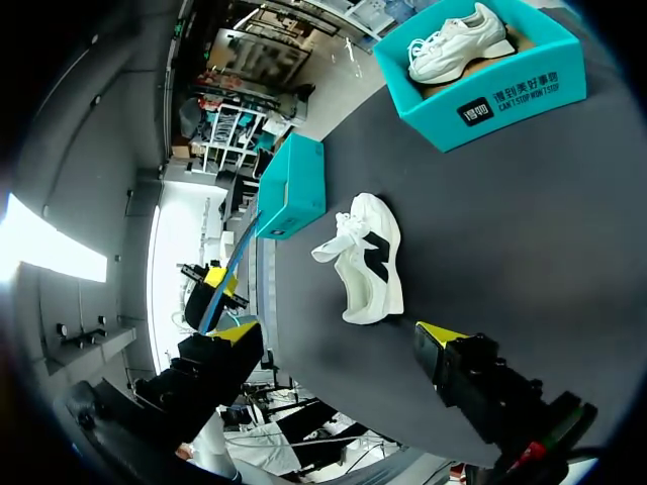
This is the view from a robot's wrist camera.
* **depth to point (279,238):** 0.924 metres
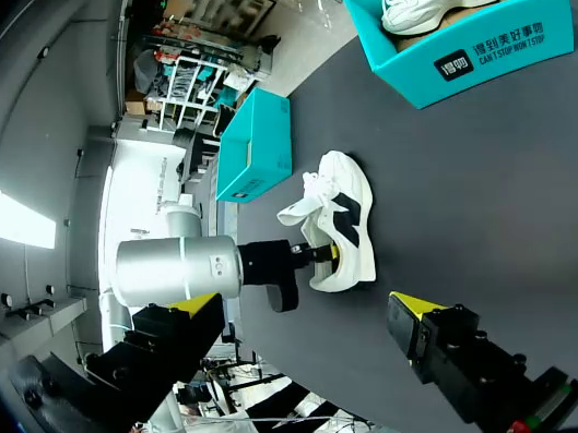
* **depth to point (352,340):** 0.434 metres
